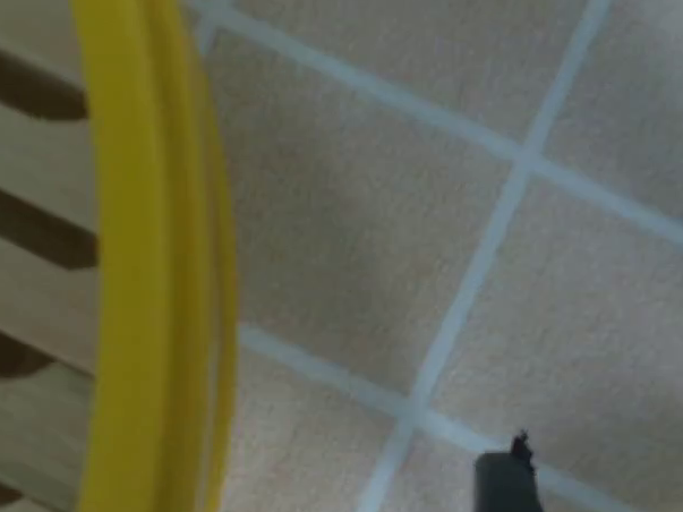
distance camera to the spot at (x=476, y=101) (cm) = 15
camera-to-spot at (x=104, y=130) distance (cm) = 9
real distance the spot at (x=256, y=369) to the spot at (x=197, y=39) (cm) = 5
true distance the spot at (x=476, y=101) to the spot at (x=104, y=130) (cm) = 7
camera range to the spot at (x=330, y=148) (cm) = 15
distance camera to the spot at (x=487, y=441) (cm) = 14
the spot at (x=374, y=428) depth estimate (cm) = 14
